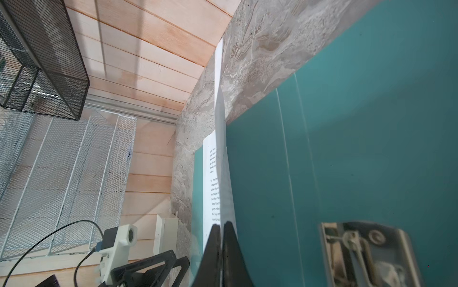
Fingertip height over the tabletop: 6.0 centimeters
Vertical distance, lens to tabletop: 10.7 centimeters
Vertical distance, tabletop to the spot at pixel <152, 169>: 5.6 centimeters
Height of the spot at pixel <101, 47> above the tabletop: 22.9 centimeters
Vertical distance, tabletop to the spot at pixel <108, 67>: 22.0 centimeters
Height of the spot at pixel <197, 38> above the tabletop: 3.0 centimeters
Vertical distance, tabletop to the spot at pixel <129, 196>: 11.5 centimeters
